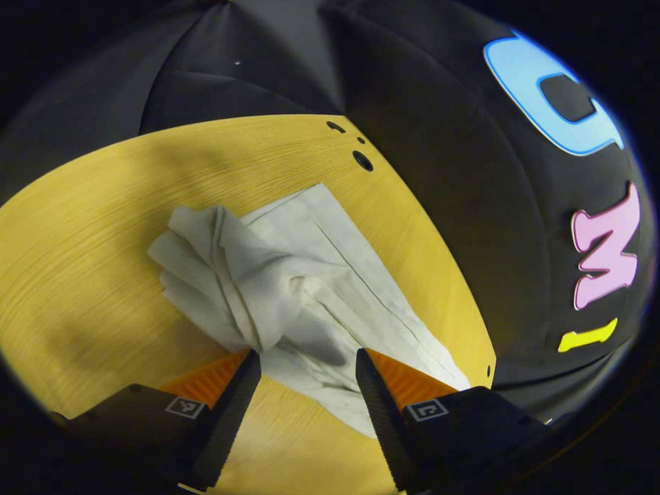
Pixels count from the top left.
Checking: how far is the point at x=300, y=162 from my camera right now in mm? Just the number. 259
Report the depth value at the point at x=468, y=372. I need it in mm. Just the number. 351
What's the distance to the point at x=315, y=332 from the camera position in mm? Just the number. 161
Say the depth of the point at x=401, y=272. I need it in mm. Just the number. 308
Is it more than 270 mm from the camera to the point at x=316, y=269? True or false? False
